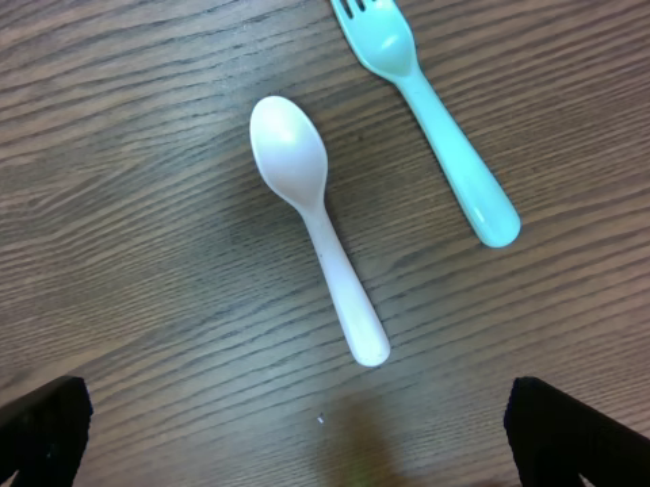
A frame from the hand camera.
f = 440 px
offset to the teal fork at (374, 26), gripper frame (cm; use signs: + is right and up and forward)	(4, 8, 14)
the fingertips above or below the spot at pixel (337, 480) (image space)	above
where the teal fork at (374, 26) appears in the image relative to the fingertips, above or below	above
